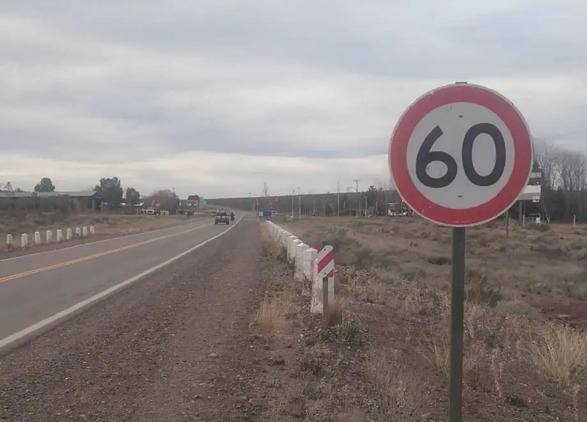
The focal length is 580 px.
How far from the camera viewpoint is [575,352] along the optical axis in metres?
6.19

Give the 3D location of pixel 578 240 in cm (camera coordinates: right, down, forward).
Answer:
(2133, 218, 4306)

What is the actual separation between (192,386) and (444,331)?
387 centimetres

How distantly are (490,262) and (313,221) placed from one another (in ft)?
139

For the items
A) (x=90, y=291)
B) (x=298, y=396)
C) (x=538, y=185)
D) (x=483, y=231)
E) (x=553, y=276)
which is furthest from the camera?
(x=483, y=231)

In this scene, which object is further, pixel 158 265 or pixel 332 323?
pixel 158 265

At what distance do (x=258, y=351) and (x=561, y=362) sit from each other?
11.0 ft

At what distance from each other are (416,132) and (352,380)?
3317 millimetres

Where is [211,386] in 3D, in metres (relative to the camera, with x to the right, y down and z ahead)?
(-0.79, 1.67, 5.50)

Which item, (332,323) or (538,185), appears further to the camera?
(538,185)

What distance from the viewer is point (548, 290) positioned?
20.1 m

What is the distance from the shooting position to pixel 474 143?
9.31 ft

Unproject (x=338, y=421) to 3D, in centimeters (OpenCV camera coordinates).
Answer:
(35, 163, 448)

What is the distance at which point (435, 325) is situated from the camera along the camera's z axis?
845cm

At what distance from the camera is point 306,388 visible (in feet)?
17.3

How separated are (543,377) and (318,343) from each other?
253 centimetres

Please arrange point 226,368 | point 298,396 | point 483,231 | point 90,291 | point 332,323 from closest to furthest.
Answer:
point 298,396
point 226,368
point 332,323
point 90,291
point 483,231

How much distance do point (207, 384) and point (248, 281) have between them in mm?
8446

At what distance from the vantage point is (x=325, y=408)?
186 inches

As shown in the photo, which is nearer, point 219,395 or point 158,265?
point 219,395

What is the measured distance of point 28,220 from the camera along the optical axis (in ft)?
210

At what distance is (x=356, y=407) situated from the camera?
188 inches

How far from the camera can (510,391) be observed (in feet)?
18.0
